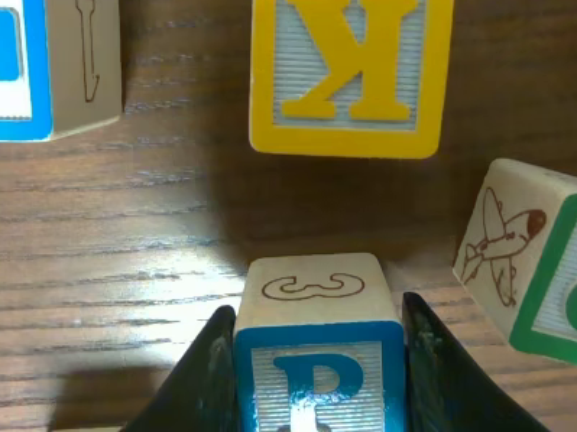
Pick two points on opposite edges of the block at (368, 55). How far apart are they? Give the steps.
Actual span ≈ 3.0 cm
Edges: (252, 50), (447, 59)
Span in the image = √((447 - 252)² + (59 - 50)²) = 195 px
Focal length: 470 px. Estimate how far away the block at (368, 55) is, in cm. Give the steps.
Depth = focal length × actual span / span in the image = 470 × 3.0 / 195 = 7.2 cm
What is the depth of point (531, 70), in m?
0.10
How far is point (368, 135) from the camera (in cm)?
7.4
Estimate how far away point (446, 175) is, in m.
0.11
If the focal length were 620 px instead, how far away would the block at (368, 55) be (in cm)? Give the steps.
Depth = focal length × actual span / span in the image = 620 × 3.0 / 195 = 9.5 cm
